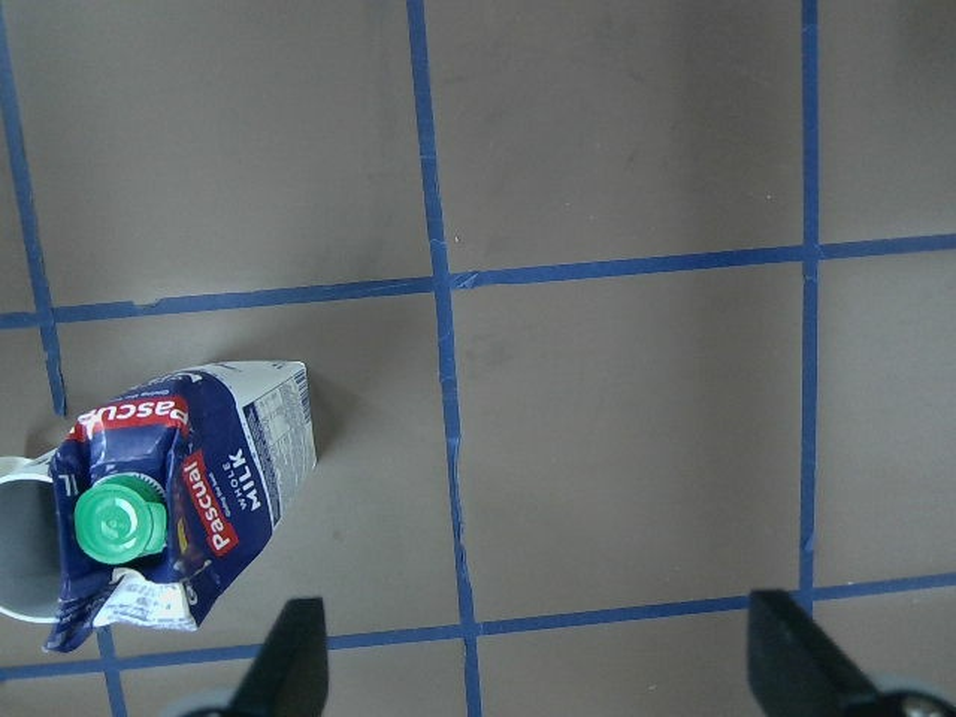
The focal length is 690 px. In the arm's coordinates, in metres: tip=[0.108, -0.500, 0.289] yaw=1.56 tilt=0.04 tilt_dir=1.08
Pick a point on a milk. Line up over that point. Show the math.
Milk: pixel (179, 502)
Spot straight below the gripper: (483, 398)
Error right in the image ≈ -0.126 m
Error up in the image ≈ -0.007 m
Image right, in the arm's axes = (cos(yaw), sin(yaw)) = (cos(1.56), sin(1.56)) = (0.011, 1.000)
Image up, in the arm's axes = (-sin(yaw), cos(yaw)) = (-1.000, 0.011)
Move = error right · image right + error up · image up = -0.126 · (0.011, 1.000) + (-0.007) · (-1.000, 0.011) = (0.006, -0.126) m
Goal = tip + move = (0.108, -0.500) + (0.006, -0.126) = (0.114, -0.626) m
Distance to move = √(0.006² + (-0.126)²) = 0.126 m
Lined up already (within 0.02 m)? 0.126 ≥ 0.02, so no
